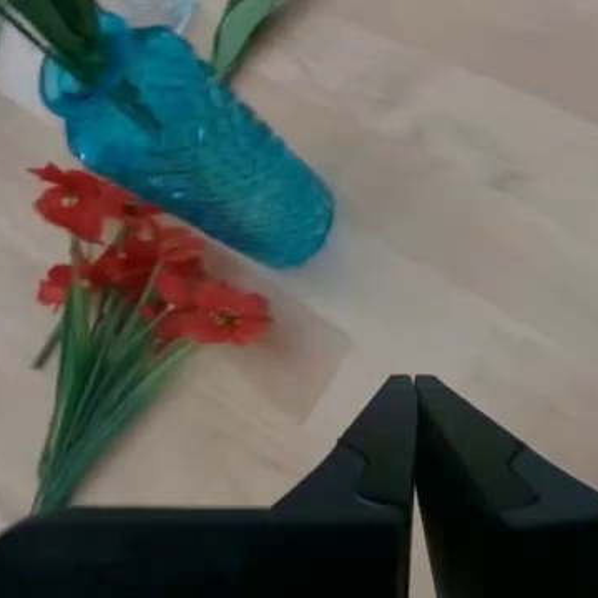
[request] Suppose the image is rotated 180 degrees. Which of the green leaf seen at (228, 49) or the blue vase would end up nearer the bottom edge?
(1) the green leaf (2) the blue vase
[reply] (1)
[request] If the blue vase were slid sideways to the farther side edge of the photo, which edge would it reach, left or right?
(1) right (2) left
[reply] (1)
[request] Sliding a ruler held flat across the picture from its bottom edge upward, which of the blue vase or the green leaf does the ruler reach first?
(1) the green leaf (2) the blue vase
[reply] (2)
